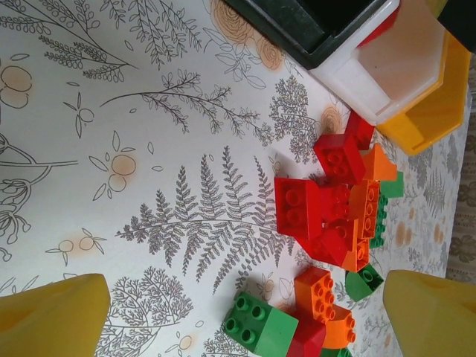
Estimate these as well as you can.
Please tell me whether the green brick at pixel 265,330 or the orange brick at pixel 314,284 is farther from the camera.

The orange brick.

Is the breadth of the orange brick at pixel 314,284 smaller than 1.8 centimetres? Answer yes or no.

No.

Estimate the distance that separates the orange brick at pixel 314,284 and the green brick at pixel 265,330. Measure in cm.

8 centimetres.

